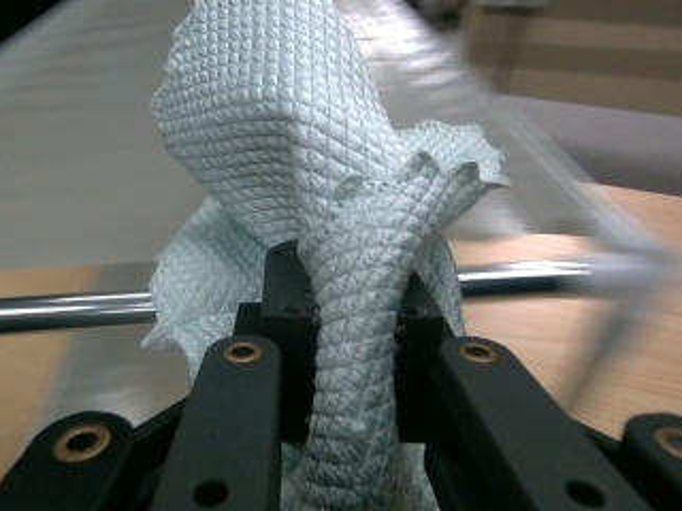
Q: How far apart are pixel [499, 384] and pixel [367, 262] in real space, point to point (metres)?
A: 0.027
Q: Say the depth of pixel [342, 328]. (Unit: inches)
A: 3.1
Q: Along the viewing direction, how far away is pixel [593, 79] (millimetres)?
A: 1462
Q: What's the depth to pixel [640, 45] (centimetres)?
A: 137.5
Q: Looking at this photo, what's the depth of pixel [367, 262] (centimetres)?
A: 8.0
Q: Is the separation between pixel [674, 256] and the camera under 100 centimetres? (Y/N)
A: Y.
